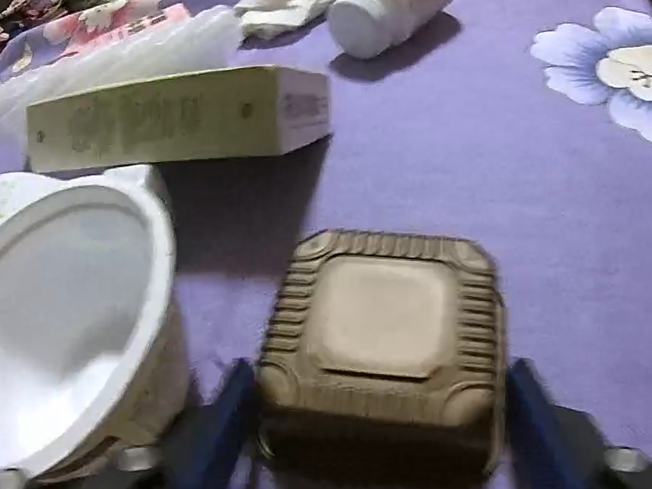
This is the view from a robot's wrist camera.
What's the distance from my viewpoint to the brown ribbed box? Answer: Roughly 11 cm
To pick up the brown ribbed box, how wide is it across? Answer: Roughly 6 cm
